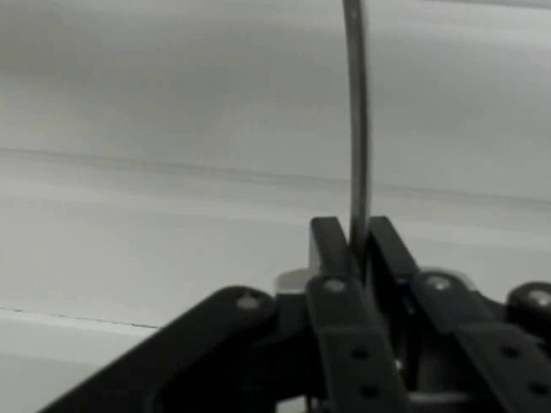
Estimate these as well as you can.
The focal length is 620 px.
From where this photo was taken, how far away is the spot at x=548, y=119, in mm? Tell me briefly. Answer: The distance between the lens and the spot at x=548, y=119 is 548 millimeters.
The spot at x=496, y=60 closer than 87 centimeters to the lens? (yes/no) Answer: yes
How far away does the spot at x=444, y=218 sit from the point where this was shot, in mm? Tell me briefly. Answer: The camera is separated from the spot at x=444, y=218 by 566 millimeters.
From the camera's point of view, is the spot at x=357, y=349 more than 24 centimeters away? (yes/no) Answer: no
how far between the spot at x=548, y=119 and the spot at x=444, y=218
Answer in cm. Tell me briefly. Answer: The real-world distance between the spot at x=548, y=119 and the spot at x=444, y=218 is approximately 12.2 centimeters.
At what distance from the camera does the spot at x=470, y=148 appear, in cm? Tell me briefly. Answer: The spot at x=470, y=148 lies at roughly 55.5 centimeters from the camera.
